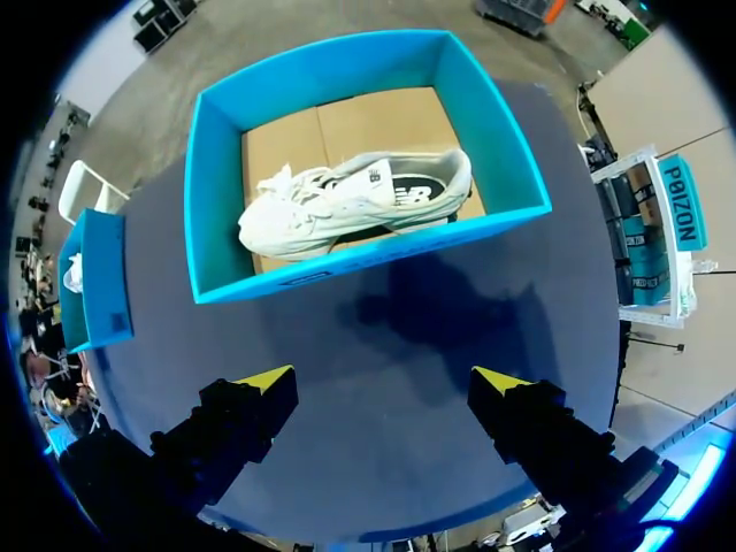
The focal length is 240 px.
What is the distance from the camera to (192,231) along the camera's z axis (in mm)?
191

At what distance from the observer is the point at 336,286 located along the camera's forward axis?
32.9 cm

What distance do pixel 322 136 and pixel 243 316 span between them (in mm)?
308

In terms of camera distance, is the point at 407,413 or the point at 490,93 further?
the point at 407,413

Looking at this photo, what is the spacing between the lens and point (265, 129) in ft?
1.046

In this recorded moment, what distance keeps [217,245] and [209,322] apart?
16.8 centimetres

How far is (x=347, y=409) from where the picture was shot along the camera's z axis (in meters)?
0.330

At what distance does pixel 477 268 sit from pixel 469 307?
0.058m

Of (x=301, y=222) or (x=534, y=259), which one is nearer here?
(x=301, y=222)

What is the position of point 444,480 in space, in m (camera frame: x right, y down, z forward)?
(0.114, 0.372, 0.333)

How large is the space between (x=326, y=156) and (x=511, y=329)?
1.274 feet

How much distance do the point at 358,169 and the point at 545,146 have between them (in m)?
0.387

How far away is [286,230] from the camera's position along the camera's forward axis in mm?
250

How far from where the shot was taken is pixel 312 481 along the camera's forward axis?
1.077 ft

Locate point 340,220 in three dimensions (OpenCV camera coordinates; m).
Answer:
(-0.043, -0.063, 0.234)

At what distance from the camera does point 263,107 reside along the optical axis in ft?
0.911

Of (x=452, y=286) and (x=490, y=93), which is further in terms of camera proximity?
(x=452, y=286)

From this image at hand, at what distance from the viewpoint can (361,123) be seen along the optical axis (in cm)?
32.5

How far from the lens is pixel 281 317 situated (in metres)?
0.327

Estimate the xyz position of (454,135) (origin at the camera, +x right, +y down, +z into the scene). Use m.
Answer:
(0.115, -0.240, 0.329)

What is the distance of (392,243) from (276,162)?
0.271 metres
